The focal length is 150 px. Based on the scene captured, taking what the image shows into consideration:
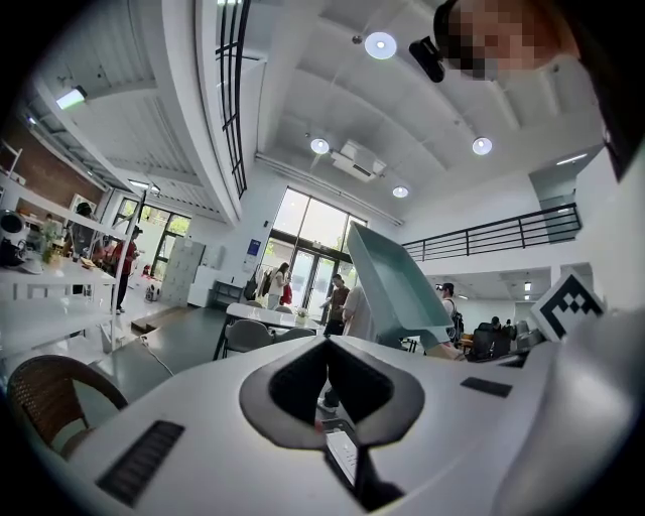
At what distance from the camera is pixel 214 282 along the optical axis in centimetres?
340.0

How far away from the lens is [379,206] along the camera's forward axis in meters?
5.70

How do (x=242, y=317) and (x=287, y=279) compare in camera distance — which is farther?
(x=287, y=279)

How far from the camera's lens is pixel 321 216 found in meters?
5.38

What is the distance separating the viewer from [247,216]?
4.21 m

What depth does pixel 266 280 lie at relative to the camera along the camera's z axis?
402.4 centimetres

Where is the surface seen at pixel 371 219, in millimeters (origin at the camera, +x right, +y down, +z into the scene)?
(1812, -1643, 5830)

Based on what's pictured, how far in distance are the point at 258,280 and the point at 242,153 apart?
344.6 cm

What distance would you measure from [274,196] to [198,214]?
7.999 feet

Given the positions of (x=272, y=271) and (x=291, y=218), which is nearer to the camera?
(x=272, y=271)

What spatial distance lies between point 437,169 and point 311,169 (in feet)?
14.32

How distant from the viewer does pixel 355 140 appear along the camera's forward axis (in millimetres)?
4033

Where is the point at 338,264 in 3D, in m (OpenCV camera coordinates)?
(0.439, 0.150, 5.410)

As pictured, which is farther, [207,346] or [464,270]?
[464,270]

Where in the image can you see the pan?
[394,282]

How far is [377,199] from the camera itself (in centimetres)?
572.5

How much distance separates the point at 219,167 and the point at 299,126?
3362mm

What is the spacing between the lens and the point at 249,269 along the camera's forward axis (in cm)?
402.9
